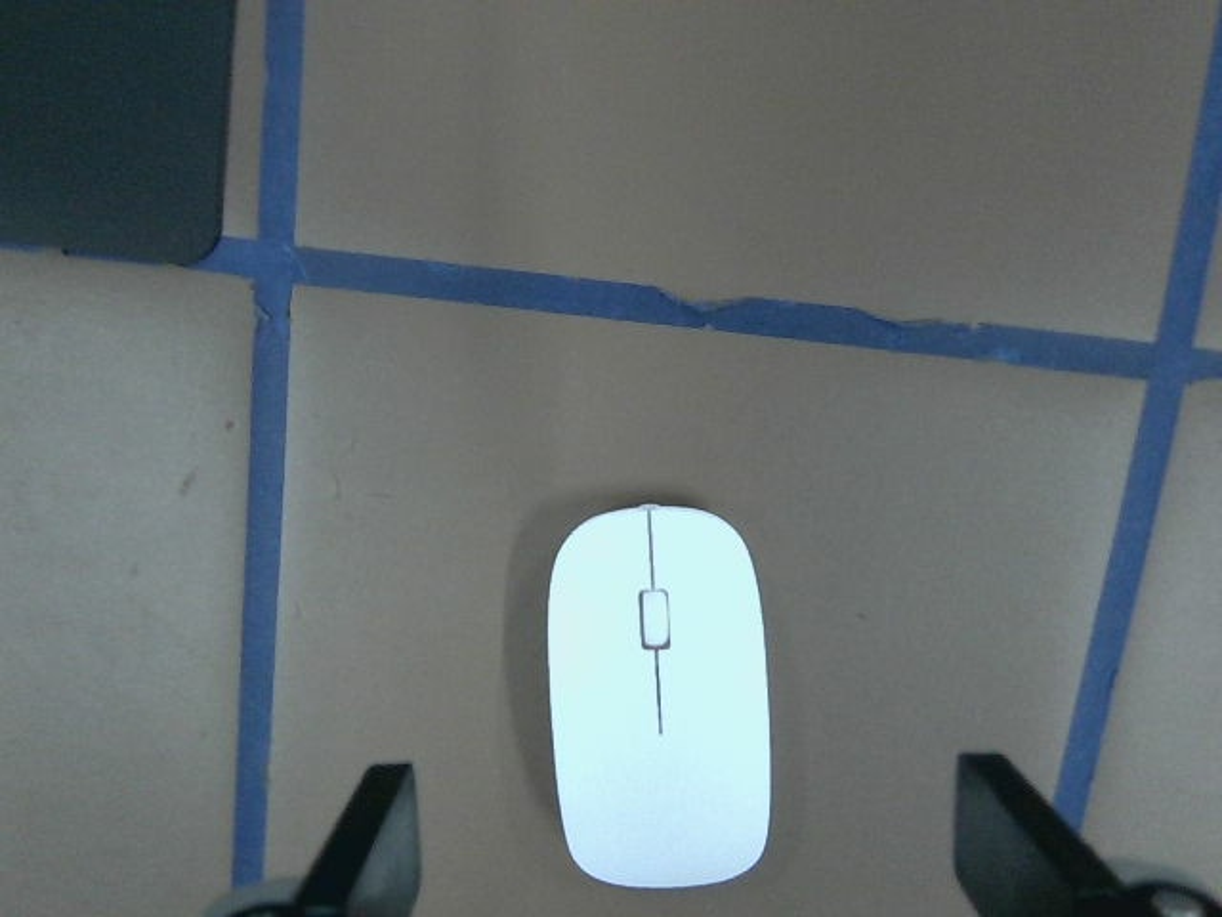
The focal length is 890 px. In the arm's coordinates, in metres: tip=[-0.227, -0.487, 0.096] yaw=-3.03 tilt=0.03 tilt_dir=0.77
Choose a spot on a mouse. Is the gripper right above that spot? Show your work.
Mouse: pixel (655, 619)
Spot straight below the gripper: (668, 642)
Gap right in the picture ≈ -0.003 m
Gap up in the picture ≈ 0.005 m
Picture right, in the arm's axes = (cos(yaw), sin(yaw)) = (cos(-3.03), sin(-3.03)) = (-0.994, -0.111)
Picture up, in the arm's axes = (-sin(yaw), cos(yaw)) = (0.111, -0.994)
Move = gap right × picture right + gap up × picture up = -0.003 × (-0.994, -0.111) + 0.005 × (0.111, -0.994) = (0.004, -0.005) m
Goal = tip + move = (-0.227, -0.487) + (0.004, -0.005) = (-0.223, -0.492) m
Distance to move = √(0.004² + (-0.005)²) = 0.006 m
Lined up (within 0.02 m)? 0.006 < 0.02, so yes
